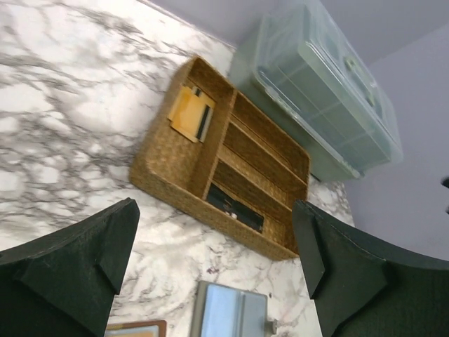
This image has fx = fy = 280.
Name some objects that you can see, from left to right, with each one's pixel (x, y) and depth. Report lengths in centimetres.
black rectangular object: [216, 196], 49.1 cm
brown wooden organizer box: [243, 152], 55.3 cm
clear plastic storage container: [298, 67], 47.6 cm

